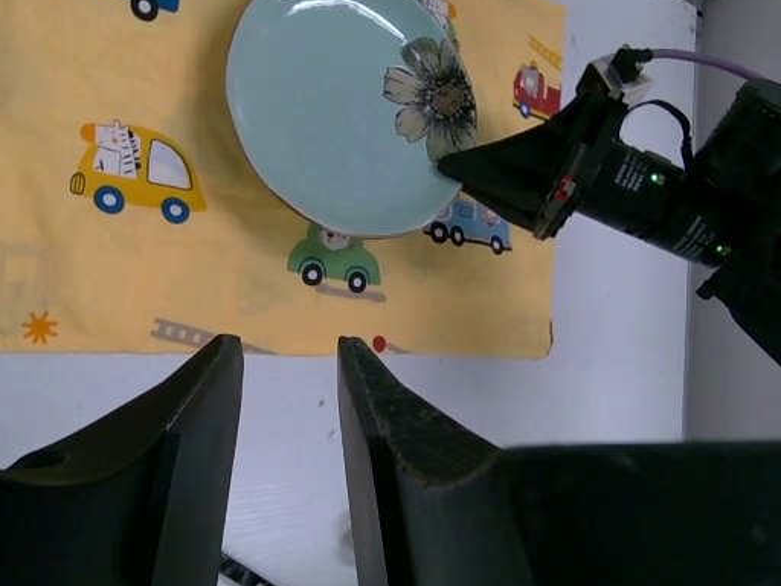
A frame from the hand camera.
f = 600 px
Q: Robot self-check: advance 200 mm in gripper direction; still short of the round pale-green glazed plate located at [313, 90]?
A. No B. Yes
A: B
